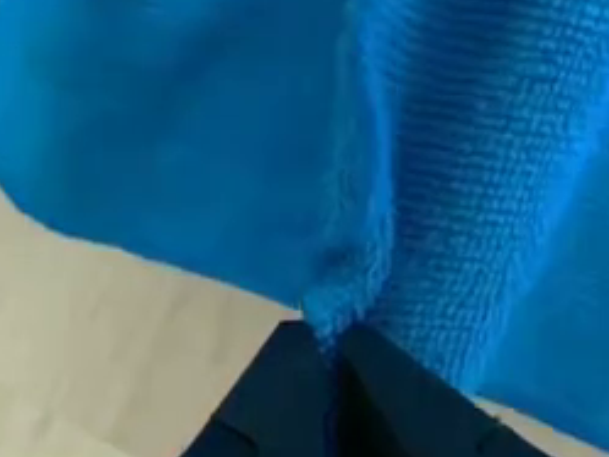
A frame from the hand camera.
Farther one, point (x=292, y=296) or point (x=387, y=226)?
Point (x=292, y=296)
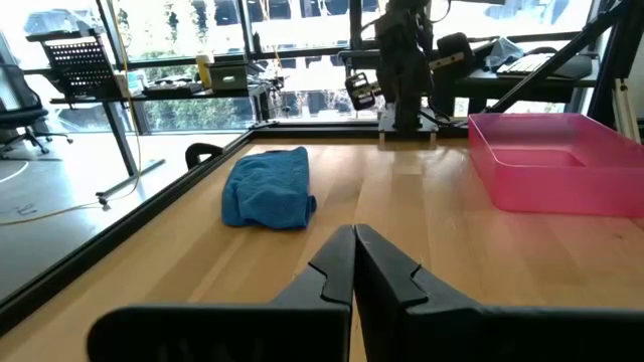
Farther one, point (x=583, y=235) or point (x=613, y=94)?
Point (x=613, y=94)
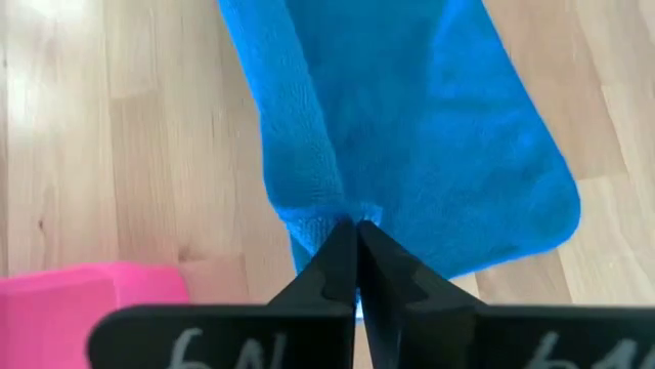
Farther one, point (x=127, y=132) or point (x=521, y=155)?
Point (x=127, y=132)
